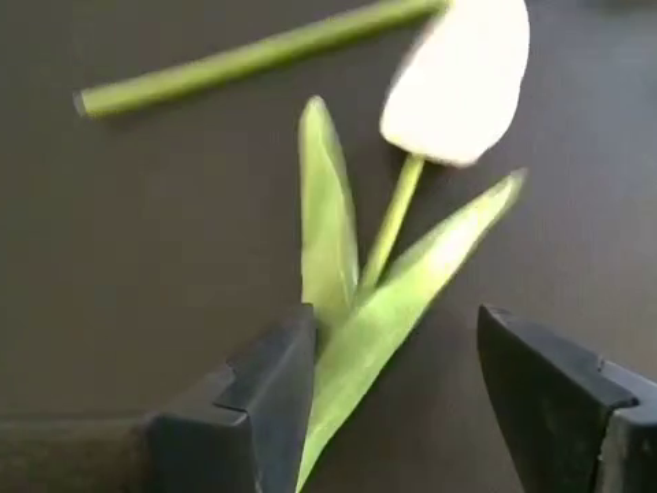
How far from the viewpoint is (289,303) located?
128 mm

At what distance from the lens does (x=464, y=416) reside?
0.114 metres

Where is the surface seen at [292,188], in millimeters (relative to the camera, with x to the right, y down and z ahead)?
(-11, -18, 137)

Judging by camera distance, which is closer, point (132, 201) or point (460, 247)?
point (460, 247)

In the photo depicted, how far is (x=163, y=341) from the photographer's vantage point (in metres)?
0.130

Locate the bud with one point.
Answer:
(460, 74)

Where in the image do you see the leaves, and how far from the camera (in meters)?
[378,322], 0.115 meters

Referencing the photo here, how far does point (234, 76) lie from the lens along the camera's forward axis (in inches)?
5.90

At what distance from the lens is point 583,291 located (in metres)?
0.117

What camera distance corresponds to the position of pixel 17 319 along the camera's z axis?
0.452 ft

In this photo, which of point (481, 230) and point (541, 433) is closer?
point (541, 433)

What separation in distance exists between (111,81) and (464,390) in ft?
0.494

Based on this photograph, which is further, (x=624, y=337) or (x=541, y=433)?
(x=624, y=337)

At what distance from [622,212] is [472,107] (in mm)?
55

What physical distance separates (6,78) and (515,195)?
6.95 inches

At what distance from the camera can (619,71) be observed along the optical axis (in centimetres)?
13.2

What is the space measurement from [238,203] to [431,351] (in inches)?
2.82

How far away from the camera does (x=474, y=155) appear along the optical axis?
0.114 meters

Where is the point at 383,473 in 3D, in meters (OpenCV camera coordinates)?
(0.015, 0.059, 0.114)
